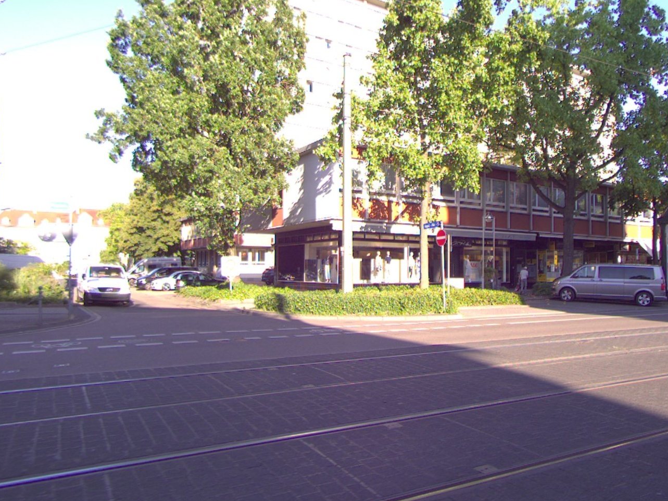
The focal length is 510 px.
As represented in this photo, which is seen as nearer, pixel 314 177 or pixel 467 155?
pixel 467 155

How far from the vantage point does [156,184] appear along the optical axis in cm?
3120

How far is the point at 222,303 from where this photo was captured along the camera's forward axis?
84.1ft

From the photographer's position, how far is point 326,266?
31452 mm

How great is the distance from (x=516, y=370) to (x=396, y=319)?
31.7ft

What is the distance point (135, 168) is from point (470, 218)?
829 inches

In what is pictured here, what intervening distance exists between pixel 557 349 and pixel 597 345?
47.1 inches

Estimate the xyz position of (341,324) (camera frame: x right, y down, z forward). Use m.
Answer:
(0.25, 2.44, 17.65)

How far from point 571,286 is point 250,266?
135 feet

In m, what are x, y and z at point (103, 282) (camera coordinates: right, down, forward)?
(-10.44, 1.37, 23.54)

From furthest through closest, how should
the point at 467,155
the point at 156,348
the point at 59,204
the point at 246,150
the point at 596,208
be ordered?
the point at 596,208 → the point at 246,150 → the point at 467,155 → the point at 59,204 → the point at 156,348

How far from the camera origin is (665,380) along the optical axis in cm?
720

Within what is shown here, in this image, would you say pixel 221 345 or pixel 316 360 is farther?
pixel 221 345

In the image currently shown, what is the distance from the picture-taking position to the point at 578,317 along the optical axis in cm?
1879

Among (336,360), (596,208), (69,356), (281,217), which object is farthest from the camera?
(596,208)

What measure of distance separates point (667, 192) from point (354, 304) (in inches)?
1124

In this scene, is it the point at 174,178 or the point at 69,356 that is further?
the point at 174,178

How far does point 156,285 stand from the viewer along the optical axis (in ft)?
137

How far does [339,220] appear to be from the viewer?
26.9m

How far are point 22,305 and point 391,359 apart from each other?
1833 cm

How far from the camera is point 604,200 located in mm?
36245

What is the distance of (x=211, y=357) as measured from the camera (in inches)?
405

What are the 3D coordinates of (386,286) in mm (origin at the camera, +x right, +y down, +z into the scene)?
(3139, 2055, 30595)
